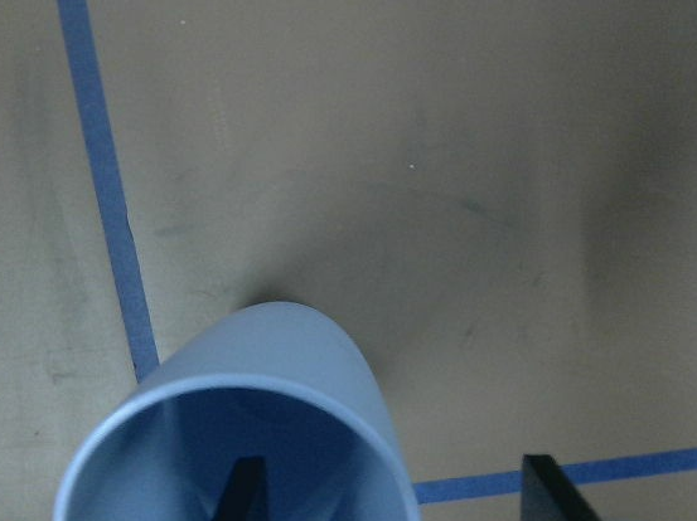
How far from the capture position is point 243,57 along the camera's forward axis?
8.01 inches

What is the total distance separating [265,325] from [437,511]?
129mm

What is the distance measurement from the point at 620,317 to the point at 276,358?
0.152 m

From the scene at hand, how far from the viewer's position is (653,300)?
22.2cm

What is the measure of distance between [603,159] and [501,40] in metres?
0.056

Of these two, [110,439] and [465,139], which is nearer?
[110,439]

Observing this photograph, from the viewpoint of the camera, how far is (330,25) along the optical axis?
7.94 inches

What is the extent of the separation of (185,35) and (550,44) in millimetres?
125

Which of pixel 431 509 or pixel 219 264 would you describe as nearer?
pixel 219 264

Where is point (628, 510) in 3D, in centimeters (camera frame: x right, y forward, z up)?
(11.6, 23.9, -10.3)

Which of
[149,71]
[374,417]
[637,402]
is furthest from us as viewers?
[637,402]

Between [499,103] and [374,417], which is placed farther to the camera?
[499,103]

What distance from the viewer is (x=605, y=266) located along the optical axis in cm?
21.9

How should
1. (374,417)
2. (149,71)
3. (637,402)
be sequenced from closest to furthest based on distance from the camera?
(374,417) → (149,71) → (637,402)

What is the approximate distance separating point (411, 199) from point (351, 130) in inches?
1.30

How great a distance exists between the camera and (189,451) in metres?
0.190

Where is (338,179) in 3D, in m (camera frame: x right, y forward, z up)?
(-0.004, 0.212, 0.029)

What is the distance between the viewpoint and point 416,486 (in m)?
0.236

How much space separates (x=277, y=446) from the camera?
0.219 m

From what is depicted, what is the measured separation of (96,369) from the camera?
0.737ft

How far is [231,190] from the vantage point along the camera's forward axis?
0.696 ft

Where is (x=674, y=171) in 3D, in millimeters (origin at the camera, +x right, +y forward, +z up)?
(118, 213, 32)

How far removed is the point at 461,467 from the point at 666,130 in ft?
0.488
